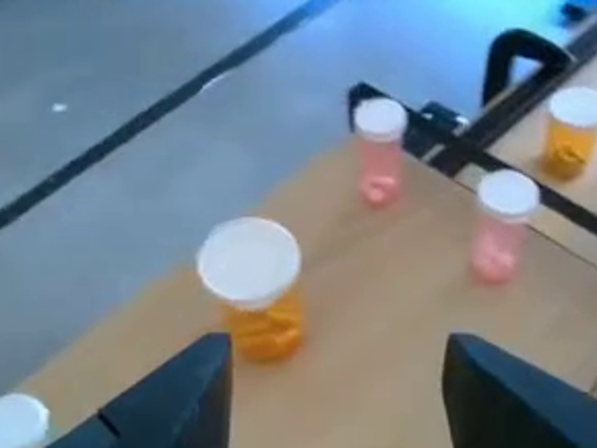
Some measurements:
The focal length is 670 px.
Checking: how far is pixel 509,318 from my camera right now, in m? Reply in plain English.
It's 0.3 m away.
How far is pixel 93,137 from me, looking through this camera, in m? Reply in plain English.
Approximately 1.8 m.
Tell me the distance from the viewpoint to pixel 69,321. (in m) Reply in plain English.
Maybe 1.4 m.
